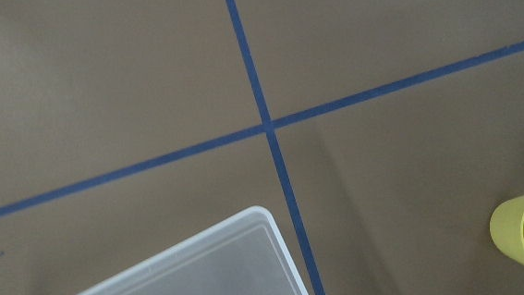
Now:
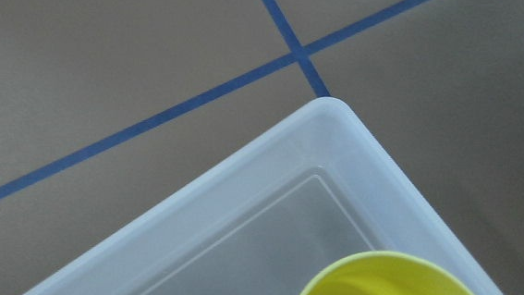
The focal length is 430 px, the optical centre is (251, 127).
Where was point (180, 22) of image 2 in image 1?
[183, 83]
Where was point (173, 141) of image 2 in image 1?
[167, 180]
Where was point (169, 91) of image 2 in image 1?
[168, 140]
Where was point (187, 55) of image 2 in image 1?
[185, 112]
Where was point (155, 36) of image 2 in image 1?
[163, 92]
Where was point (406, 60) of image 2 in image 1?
[345, 146]
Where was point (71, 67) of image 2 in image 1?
[98, 108]
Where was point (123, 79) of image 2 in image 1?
[136, 124]
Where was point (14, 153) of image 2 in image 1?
[53, 169]
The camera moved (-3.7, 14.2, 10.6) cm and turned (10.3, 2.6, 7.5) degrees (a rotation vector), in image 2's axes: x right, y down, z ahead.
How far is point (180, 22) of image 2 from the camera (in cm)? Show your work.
Match in image 1: (183, 83)
Lens distortion: small
With the camera's turn undone = (183, 83) rotated by (-10.3, -2.6, -7.5) degrees = (163, 171)
Disparity in y = 171 - 22 = 149 px
Pixels from centre = 171 - 127 = 44 px
Depth = (focal length * move down - pixels from centre * move ahead) / disparity = (430 * 14.2 - 44 * 10.6) / 149 = (6106 - 466.4) / 149 = 5639.6 / 149 = 37.8 cm
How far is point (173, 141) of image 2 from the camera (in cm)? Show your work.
Match in image 1: (167, 180)
Lens distortion: small
With the camera's turn undone = (167, 180) rotated by (-10.3, -2.6, -7.5) degrees = (156, 275)
Disparity in y = 275 - 141 = 134 px
Pixels from centre = 275 - 127 = 148 px
Depth = (focal length * move down - pixels from centre * move ahead) / disparity = (430 * 14.2 - 148 * 10.6) / 134 = (6106 - 1568.8) / 134 = 4537.2 / 134 = 33.9 cm
